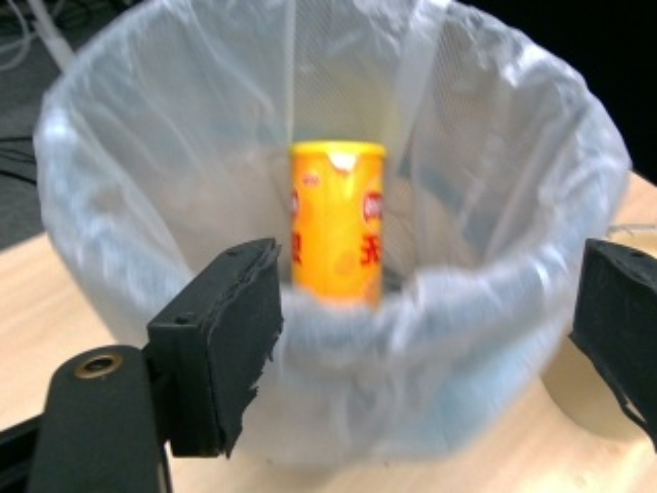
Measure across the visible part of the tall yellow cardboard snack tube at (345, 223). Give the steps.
Real size ≈ 5.9 cm
Edge pixels: (294, 223), (380, 223)
Size in the image = 380 − 294 = 86 px
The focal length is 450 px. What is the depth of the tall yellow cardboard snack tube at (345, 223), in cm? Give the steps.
Distance = focal length × real size ÷ size in the image = 450 × 5.9 ÷ 86 = 30.9 cm
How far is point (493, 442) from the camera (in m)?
0.38
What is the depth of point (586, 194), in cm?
17.5
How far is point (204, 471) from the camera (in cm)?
34.4
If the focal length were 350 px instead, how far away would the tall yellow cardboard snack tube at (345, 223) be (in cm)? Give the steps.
Distance = focal length × real size ÷ size in the image = 350 × 5.9 ÷ 86 = 24.0 cm
